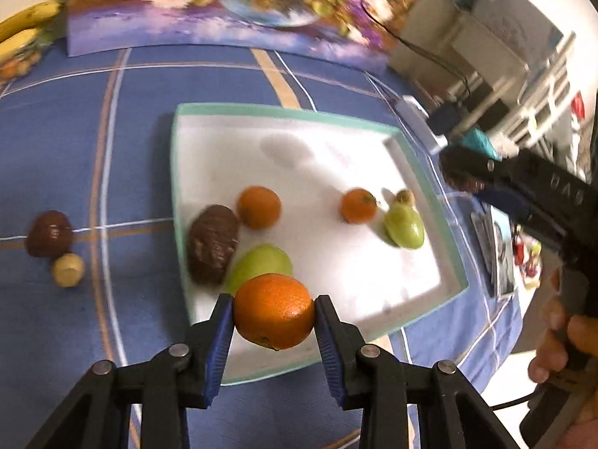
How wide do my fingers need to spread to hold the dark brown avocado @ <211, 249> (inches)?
about 1.4 inches
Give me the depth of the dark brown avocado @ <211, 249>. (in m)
about 0.170 metres
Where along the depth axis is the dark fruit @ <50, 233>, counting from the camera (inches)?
about 5.3 inches
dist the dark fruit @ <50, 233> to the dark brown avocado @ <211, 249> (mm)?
about 119 millimetres
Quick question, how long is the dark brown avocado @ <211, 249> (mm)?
about 57 millimetres
